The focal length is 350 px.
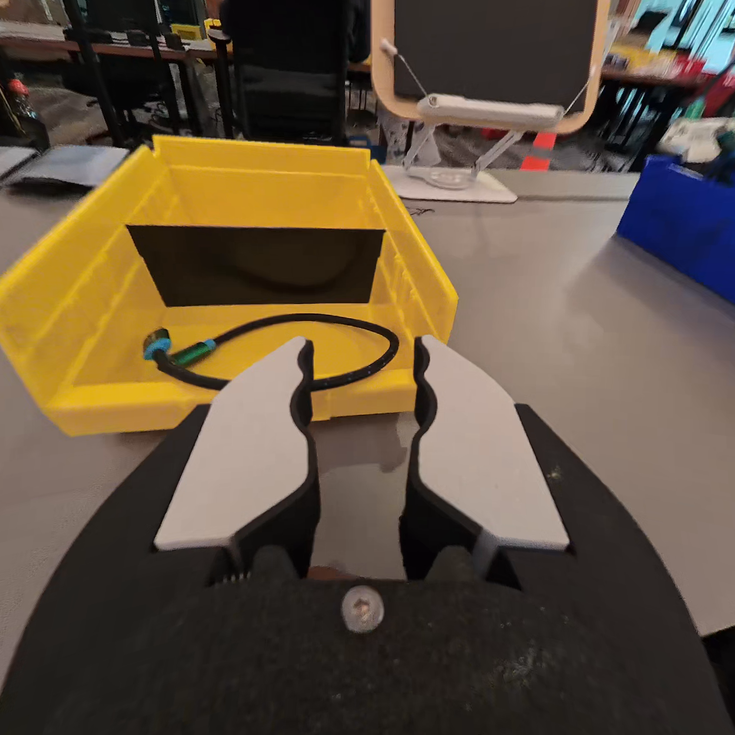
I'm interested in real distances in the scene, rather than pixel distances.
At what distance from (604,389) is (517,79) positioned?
1.466 ft

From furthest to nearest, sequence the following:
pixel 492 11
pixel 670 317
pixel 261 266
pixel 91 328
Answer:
pixel 492 11 → pixel 670 317 → pixel 261 266 → pixel 91 328

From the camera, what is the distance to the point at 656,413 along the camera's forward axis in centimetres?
27.7

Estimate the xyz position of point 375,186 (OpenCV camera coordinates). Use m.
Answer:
(0.007, -0.170, 0.328)

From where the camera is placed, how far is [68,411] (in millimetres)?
174

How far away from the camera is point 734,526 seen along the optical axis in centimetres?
21.6

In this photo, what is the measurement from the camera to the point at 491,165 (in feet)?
10.196

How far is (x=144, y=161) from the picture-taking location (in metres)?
0.299

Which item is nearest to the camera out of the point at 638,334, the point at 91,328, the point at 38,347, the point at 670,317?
the point at 38,347

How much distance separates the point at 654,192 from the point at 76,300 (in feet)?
2.149

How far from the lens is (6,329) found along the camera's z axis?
0.493 ft

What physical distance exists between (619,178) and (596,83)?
315 mm

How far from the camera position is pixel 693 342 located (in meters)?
0.348

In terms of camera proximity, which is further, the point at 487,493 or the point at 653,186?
the point at 653,186

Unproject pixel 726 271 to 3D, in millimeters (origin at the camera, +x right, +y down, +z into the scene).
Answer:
(424, -114, 414)

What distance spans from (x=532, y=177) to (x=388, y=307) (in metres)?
0.609

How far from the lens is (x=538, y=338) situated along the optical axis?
1.085 ft

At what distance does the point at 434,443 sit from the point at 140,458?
20.4cm

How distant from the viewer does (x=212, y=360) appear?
0.872ft

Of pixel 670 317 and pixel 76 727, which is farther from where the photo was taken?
pixel 670 317

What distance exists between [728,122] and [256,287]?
64.9 cm

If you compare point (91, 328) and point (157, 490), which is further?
point (91, 328)

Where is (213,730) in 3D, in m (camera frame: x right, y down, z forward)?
(-0.017, 0.040, 0.039)
